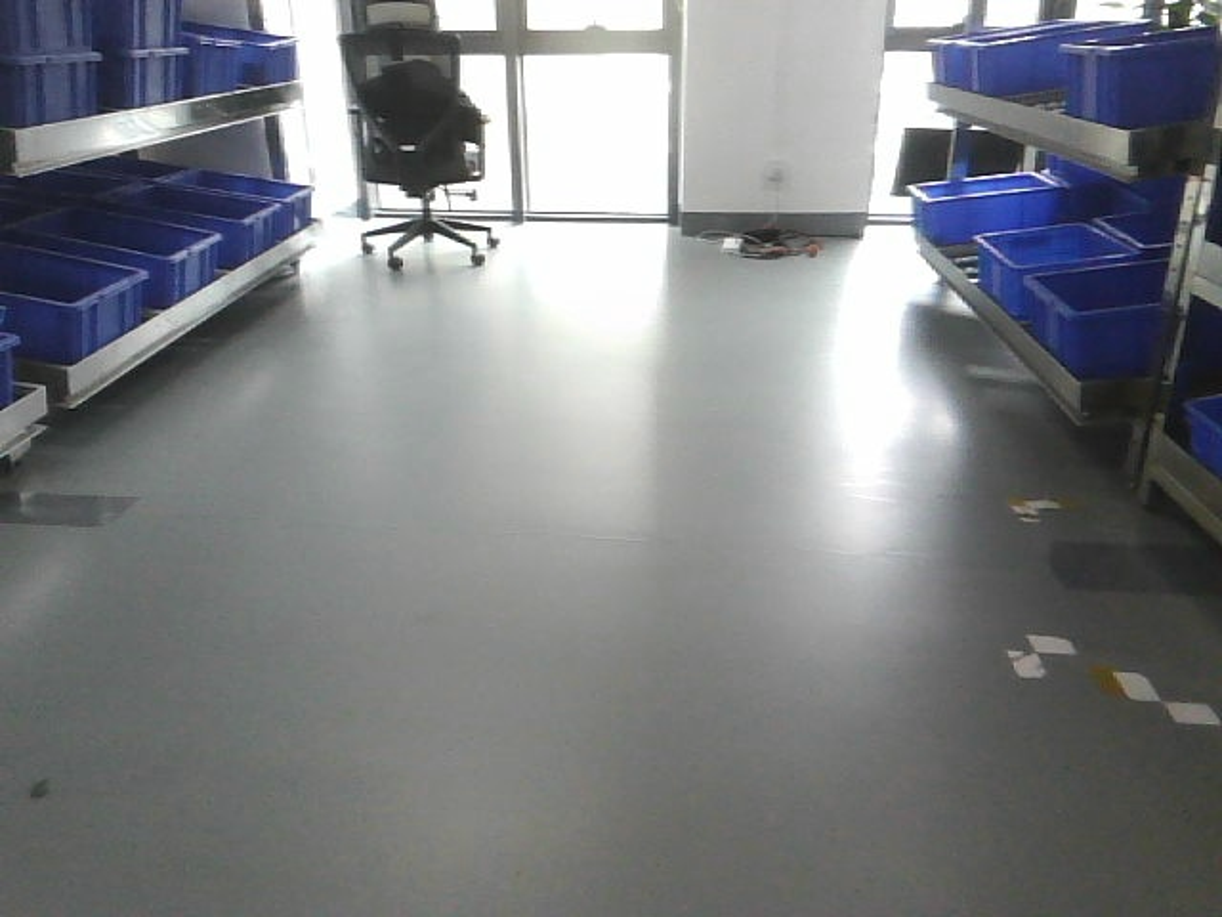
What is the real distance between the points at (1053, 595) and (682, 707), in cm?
73.6
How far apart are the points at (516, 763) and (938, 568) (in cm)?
92.3
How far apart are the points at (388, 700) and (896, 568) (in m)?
0.97
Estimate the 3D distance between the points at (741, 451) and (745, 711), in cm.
104.6
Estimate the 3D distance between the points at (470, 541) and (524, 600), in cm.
25.2
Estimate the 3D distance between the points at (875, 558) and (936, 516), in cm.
21.3
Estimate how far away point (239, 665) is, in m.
1.57
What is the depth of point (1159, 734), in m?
1.42
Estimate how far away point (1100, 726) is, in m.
1.42
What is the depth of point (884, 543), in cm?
194.1
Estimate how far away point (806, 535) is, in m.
1.96
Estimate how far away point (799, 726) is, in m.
1.44
